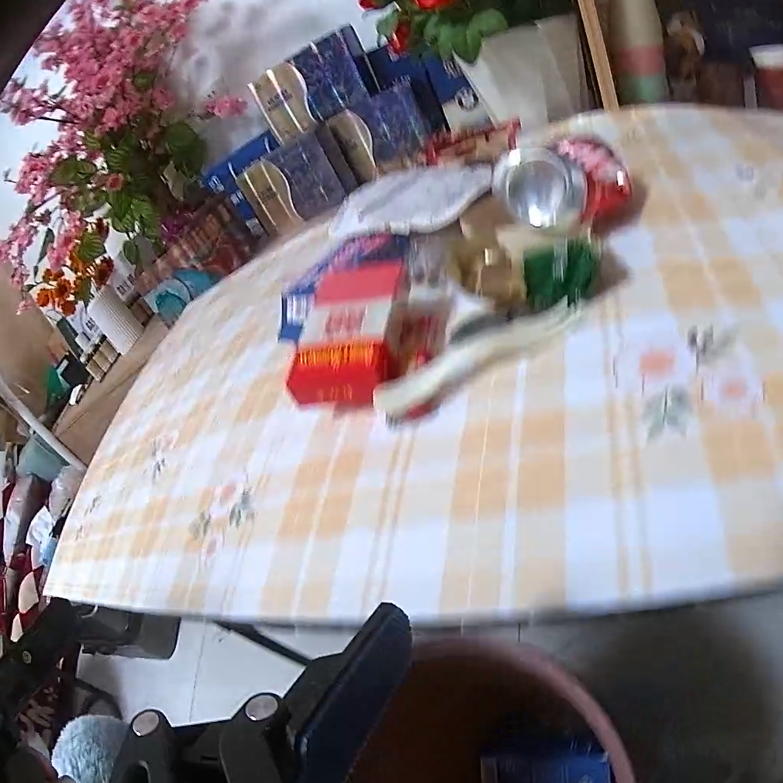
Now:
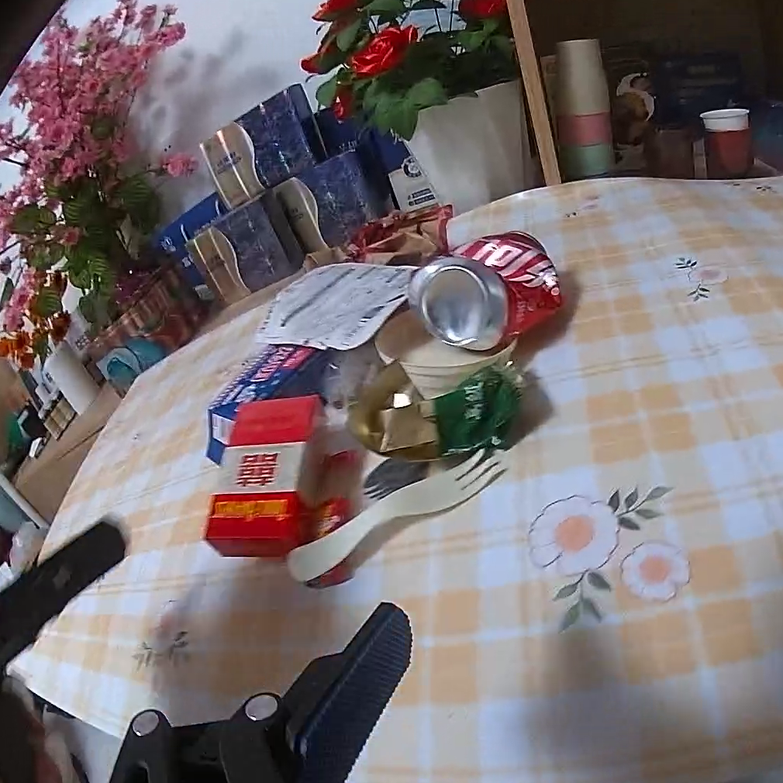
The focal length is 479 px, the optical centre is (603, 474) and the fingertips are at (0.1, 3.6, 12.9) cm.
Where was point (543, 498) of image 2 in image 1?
[625, 337]
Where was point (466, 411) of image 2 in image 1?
[551, 268]
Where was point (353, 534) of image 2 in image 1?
[440, 368]
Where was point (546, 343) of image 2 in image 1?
[618, 227]
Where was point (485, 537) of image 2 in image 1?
[570, 371]
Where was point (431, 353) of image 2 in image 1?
[513, 230]
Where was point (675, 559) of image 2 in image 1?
[750, 383]
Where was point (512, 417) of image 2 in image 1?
[591, 279]
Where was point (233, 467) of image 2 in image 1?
[318, 325]
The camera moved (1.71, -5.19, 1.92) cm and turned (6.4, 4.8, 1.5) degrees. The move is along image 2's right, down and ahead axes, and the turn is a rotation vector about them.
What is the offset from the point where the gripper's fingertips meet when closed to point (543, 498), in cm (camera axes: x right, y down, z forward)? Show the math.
Same point in image 1: (625, 337)
Lens distortion: small
Without the rotation = (625, 337) rotated by (-6.4, -4.8, -1.5) degrees = (582, 393)
Disparity in y = 393 − 498 = -105 px
Pixels from centre = 393 − 474 = -81 px
Depth = (focal length × move down − pixels from centre × move ahead) ÷ disparity = (479 × (-5.19) − (-81) × 1.92) ÷ (-105) = (-2486.01 − (-155.52)) ÷ (-105) = -2330.49 ÷ (-105) = 22.2 cm
Right of the camera = (x − centre x) × depth ÷ focal length = (543 − 603) × 22.2 ÷ 479 = -2.8 cm
Down from the camera = (y − centre y) × depth ÷ focal length = (498 − 474) × 22.2 ÷ 479 = 1.1 cm
From the fingertips = (right, down, depth) − fingertips = (-2.8, 1.1, 22.2) − (0.1, 3.6, 12.9) = (-2.9, -2.5, 9.3) cm
Would the fingertips close on that exact spot? no
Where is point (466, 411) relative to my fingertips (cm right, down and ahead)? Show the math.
Same point in image 1: (551, 268)
Lens distortion: too large to triangulate
Estimated depth ≈ 22.9 cm
Right of the camera ≈ -6.8 cm
Down from the camera ≈ -3.1 cm
From the fingertips = (right, down, depth) − fingertips = (-6.8, -3.1, 22.9) − (0.1, 3.6, 12.9) = (-6.9, -6.7, 10.0) cm
Would the fingertips close on that exact spot? no
